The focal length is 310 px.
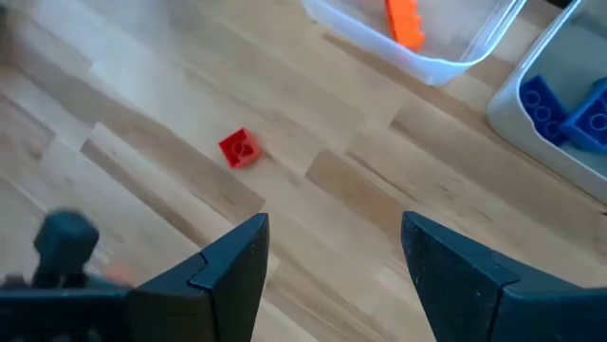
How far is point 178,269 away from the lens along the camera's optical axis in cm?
6.7

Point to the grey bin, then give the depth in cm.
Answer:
[508, 107], 24.2 cm

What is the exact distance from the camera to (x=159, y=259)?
13.89 inches

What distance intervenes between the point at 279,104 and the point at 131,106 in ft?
0.602

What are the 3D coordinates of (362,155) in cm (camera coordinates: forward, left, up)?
(32.2, -5.6, 1.8)

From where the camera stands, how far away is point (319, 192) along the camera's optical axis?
327 millimetres

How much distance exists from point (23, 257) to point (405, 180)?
47.2 cm

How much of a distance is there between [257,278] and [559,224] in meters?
0.323

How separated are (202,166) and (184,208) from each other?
0.052 metres

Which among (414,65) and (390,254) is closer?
(414,65)

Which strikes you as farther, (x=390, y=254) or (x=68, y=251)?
(x=390, y=254)

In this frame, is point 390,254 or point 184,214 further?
point 184,214

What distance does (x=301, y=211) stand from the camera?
32.9 cm

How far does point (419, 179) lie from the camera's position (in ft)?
1.023

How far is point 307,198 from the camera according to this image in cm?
32.9

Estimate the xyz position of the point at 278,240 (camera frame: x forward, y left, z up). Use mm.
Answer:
(332, 33, -74)

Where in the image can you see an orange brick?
[403,22]

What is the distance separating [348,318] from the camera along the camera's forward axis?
31.6 centimetres

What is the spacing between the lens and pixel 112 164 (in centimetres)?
36.8
